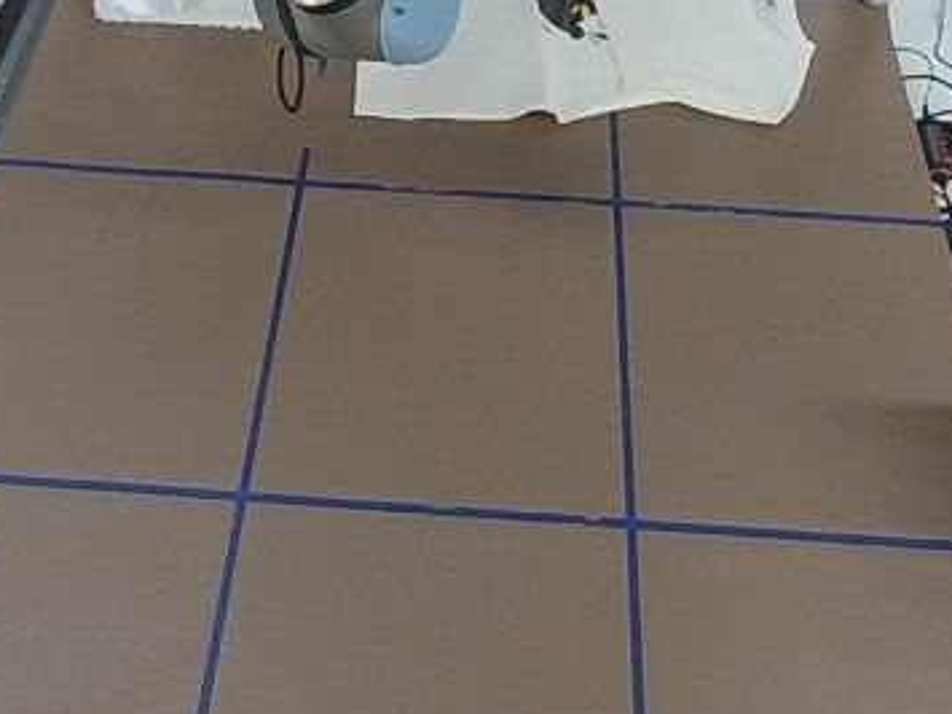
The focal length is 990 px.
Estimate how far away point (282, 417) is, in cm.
107.0
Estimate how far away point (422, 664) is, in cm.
93.0
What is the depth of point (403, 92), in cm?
133.3
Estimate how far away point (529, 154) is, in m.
1.28
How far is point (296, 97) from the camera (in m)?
1.35
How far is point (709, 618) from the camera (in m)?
0.95
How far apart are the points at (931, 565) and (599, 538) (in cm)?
32.8
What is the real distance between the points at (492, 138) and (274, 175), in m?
0.29
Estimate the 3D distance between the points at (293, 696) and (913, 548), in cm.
62.3
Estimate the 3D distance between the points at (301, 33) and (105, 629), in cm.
59.7
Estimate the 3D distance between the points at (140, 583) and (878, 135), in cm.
104.2
